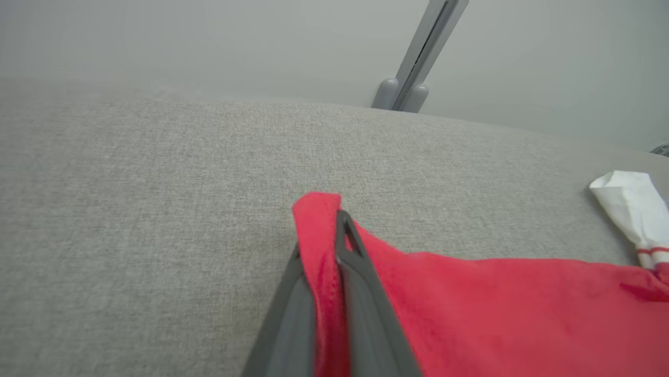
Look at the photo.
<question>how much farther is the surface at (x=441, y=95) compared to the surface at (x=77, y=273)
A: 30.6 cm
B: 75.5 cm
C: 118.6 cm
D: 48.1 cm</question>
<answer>D: 48.1 cm</answer>
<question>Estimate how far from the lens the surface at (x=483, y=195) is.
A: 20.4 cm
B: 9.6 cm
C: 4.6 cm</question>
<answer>A: 20.4 cm</answer>
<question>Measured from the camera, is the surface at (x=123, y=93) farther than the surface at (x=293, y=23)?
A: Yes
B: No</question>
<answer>B: No</answer>
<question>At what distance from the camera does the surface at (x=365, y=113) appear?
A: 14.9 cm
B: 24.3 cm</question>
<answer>B: 24.3 cm</answer>
